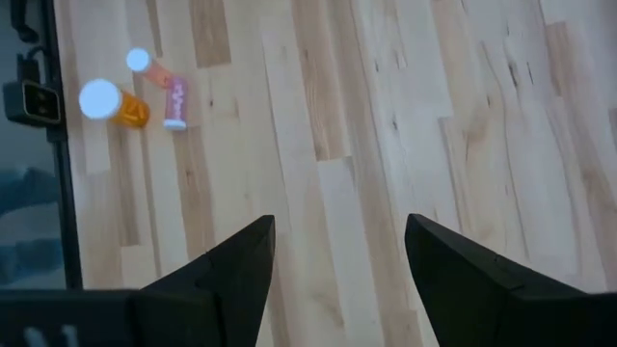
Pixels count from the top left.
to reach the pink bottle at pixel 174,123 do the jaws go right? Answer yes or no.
No
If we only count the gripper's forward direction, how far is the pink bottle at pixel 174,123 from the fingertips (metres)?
Approximately 0.281 m.
